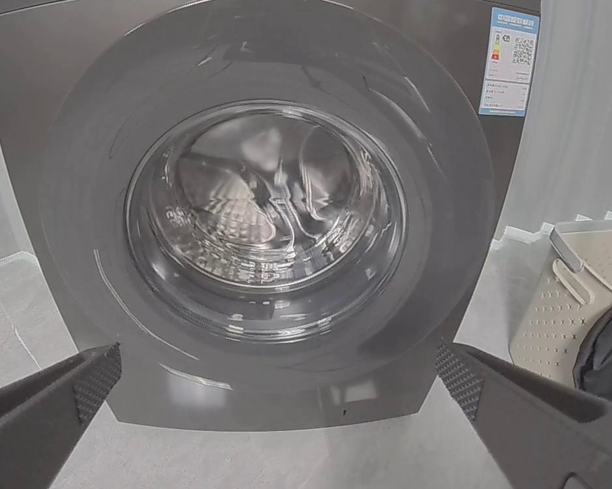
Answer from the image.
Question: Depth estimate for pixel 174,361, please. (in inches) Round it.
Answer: 17

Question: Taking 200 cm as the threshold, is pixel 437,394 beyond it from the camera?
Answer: no

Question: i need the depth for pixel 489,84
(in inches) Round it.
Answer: 12

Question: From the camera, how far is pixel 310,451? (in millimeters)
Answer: 614

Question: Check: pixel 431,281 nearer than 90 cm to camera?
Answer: yes

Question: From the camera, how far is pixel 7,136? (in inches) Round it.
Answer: 11

